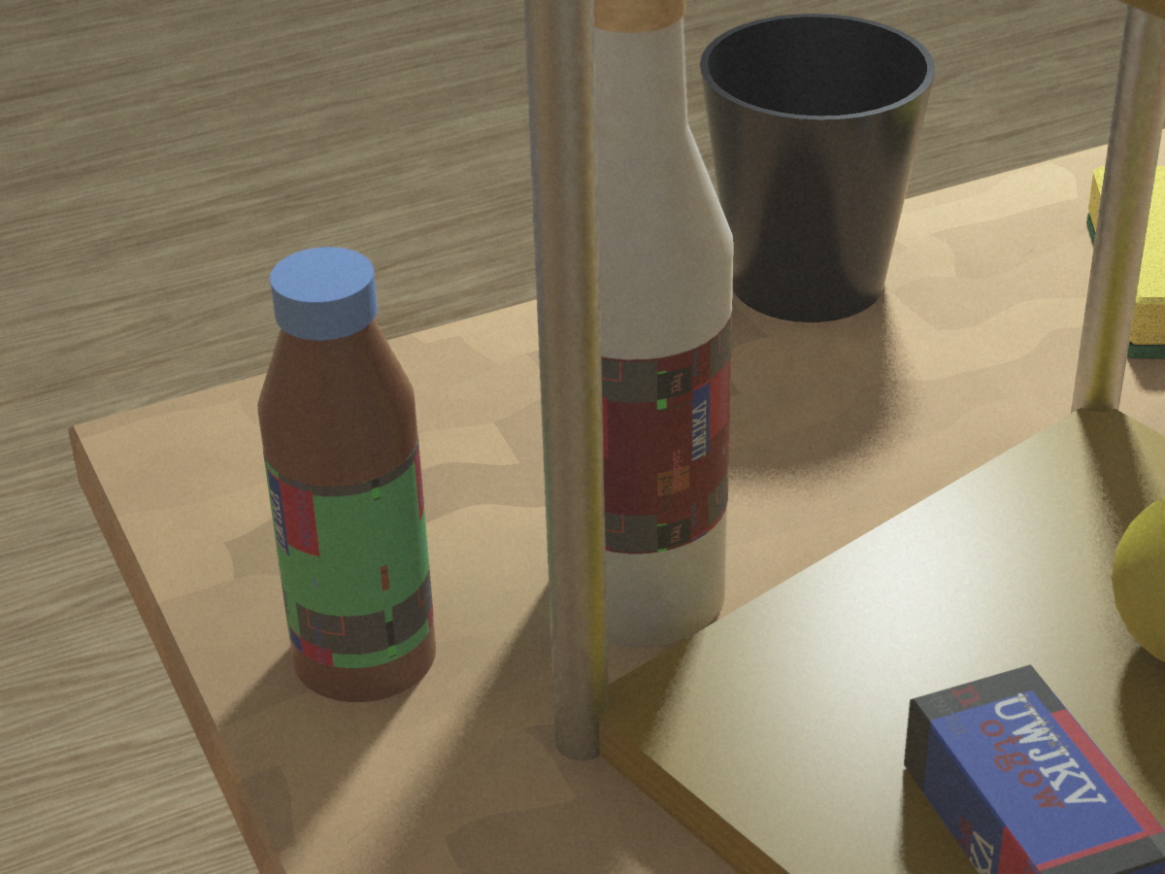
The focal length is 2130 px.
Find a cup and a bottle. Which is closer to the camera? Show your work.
Cup: at (814, 170), depth ≈ 80.4 cm
Bottle: at (659, 334), depth ≈ 63.1 cm
Depths: 63.1 < 80.4
Closer: bottle
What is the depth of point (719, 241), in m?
0.632
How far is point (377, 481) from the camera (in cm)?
63.6
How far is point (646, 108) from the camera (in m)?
0.602
